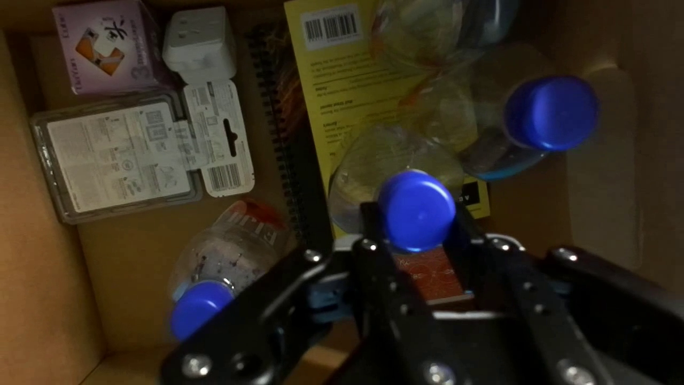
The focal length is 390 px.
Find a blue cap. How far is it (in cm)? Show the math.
Pixel: (552, 105)
Endpoints: (551, 76), (551, 151)
Size in the image = 151 - 76 = 75 px
Real size ≈ 2.9 cm
Depth = focal length × real size / size in the image = 390 × 2.9 / 75 = 15.1 cm
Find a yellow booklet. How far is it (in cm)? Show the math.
Pixel: (355, 90)
Endpoints: (303, 92), (399, 71)
Size in the image = √((399 - 303)² + (92 - 71)²) = 98 px
Real size ≈ 8.2 cm
Depth = focal length × real size / size in the image = 390 × 8.2 / 98 = 32.6 cm
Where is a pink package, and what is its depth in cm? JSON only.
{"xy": [108, 30], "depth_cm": 28.7}
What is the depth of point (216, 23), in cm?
30.9
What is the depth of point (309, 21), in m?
0.32
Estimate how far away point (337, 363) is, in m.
0.33
